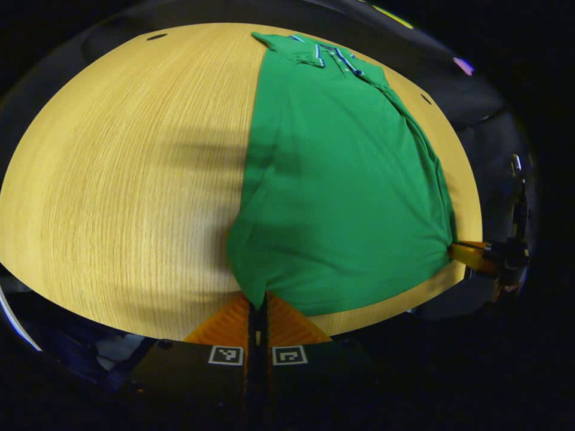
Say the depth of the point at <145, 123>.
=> 12 centimetres
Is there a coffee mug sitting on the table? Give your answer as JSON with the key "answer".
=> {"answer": "no"}
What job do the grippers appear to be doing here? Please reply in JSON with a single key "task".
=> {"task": "handling a garment on a table, possibly spreading or folding it"}
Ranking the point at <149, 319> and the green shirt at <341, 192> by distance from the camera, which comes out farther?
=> the green shirt at <341, 192>
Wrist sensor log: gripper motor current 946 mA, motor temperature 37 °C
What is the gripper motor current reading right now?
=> 946 mA
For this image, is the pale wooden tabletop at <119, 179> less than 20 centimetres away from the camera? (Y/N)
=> Y
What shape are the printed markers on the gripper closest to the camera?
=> Roughly rectangular
